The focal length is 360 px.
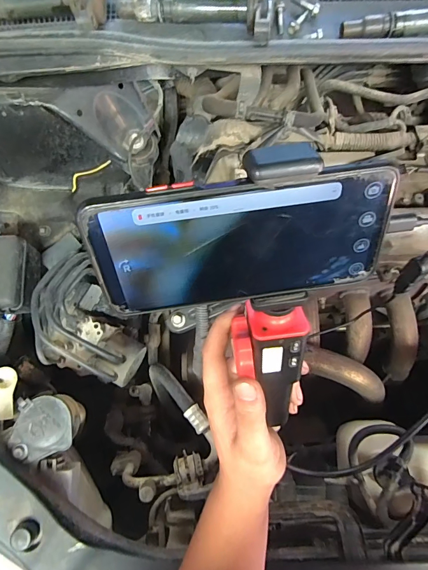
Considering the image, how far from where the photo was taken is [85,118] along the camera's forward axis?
487 mm

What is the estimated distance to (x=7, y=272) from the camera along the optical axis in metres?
0.464

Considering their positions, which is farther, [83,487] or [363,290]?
[363,290]

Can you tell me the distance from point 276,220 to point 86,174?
508 millimetres

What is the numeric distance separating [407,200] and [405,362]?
0.301 meters

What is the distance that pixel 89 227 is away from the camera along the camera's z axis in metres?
0.171

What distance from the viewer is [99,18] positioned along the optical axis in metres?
0.372

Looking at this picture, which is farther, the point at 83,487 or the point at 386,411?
the point at 386,411

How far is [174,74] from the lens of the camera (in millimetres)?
458

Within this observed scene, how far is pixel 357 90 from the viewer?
0.643 meters

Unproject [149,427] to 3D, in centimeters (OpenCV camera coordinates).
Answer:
(-11.3, 24.8, 62.3)

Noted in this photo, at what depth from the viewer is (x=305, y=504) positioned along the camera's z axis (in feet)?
1.422

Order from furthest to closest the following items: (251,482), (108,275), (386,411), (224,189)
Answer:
(386,411), (251,482), (108,275), (224,189)

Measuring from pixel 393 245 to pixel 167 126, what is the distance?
1.562 ft

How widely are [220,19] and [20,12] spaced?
0.727 ft

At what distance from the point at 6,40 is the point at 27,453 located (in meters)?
0.444

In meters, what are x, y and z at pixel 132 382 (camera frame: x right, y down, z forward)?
(-0.152, 0.184, 0.670)

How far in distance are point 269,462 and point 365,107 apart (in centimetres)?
97.3

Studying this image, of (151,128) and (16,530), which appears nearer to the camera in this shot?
(16,530)

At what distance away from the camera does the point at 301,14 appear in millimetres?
385

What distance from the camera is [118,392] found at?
2.210 feet

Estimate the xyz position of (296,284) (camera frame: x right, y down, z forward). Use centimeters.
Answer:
(4.9, 0.0, 21.2)

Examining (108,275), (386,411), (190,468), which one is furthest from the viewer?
(386,411)
